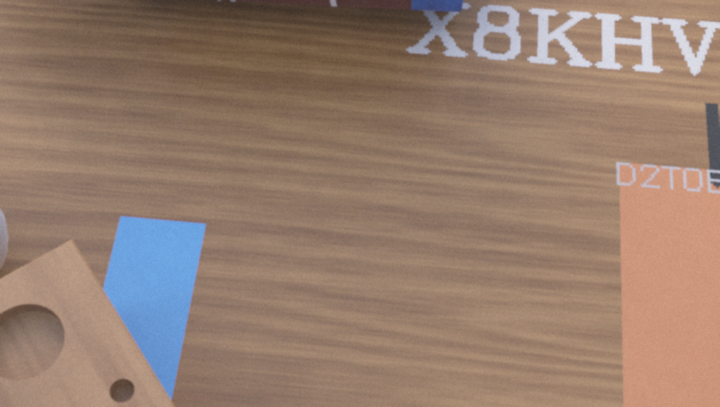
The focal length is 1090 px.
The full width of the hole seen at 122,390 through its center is 6mm.
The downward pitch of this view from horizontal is 61 degrees.
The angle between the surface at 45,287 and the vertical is 90 degrees.
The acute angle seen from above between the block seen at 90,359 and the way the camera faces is 34 degrees.
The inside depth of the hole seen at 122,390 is 4mm.
